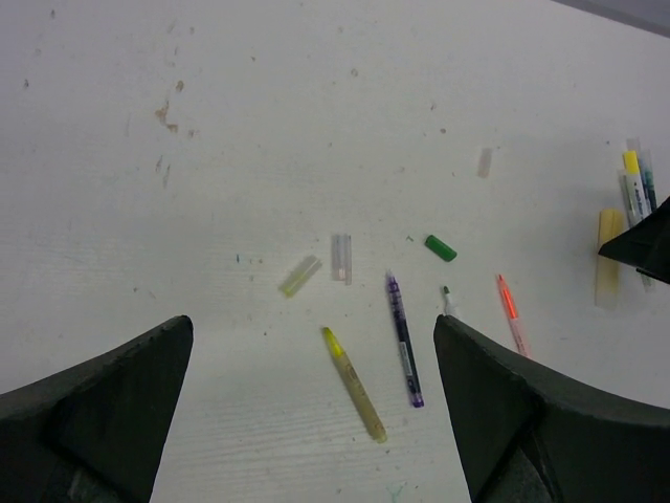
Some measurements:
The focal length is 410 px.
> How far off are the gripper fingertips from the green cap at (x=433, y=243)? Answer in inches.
10.2 inches
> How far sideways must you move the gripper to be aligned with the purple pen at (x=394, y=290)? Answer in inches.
2.2 inches to the right
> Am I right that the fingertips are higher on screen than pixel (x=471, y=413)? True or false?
true
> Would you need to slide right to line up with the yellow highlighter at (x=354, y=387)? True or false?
true
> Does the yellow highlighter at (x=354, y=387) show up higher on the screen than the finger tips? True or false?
false
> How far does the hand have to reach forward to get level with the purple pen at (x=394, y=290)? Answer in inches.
5.4 inches
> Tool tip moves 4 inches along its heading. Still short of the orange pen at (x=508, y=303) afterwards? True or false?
true
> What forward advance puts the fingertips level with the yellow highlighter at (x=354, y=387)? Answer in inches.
2.5 inches
